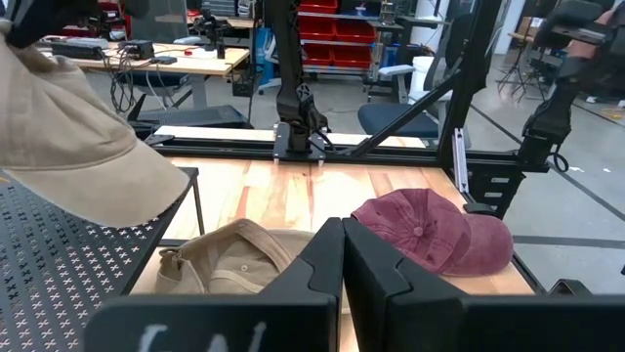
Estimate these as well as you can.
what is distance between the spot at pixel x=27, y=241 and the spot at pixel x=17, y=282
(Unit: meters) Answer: I'd say 0.059 m.
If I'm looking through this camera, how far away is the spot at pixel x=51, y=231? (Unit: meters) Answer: It's about 0.325 m away.
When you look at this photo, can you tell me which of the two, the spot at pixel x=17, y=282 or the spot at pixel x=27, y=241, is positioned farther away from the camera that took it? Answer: The spot at pixel x=27, y=241 sits farther back.
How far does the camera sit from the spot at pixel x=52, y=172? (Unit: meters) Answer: About 0.288 m from the camera.
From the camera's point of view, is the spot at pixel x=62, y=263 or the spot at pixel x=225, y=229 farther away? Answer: That would be the spot at pixel x=225, y=229.
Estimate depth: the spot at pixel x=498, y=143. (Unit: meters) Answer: Its depth is about 3.089 m.
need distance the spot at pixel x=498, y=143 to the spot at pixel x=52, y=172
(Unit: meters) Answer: Best guess: 3.486 m.
